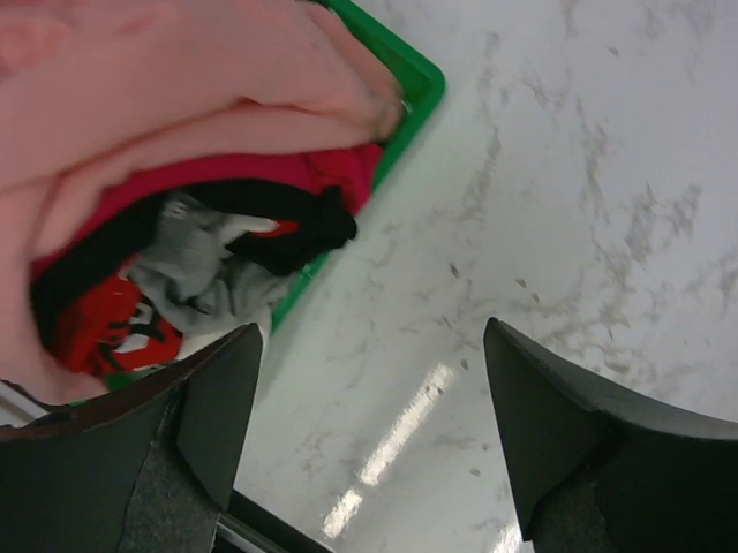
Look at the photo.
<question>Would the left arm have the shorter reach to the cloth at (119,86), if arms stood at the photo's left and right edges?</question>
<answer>yes</answer>
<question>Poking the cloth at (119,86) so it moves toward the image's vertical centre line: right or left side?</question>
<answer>left</answer>
